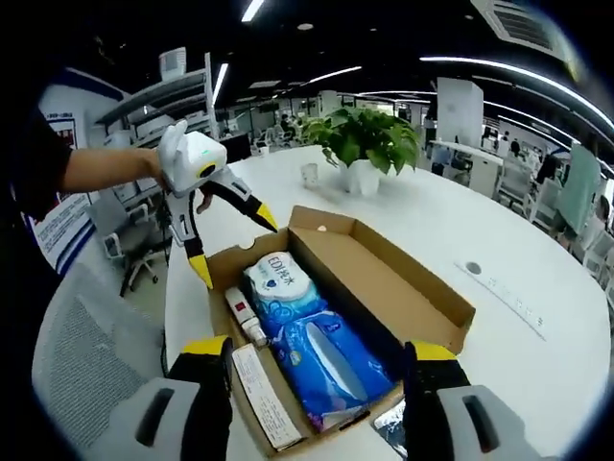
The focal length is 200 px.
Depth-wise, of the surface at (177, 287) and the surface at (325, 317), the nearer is the surface at (325, 317).
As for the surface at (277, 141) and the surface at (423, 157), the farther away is the surface at (277, 141).
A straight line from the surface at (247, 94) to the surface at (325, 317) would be 697.5 cm long.
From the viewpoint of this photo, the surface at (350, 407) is 15.0 cm away.
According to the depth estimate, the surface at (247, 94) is 472.4 cm from the camera.
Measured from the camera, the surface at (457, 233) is 44.8 cm away.
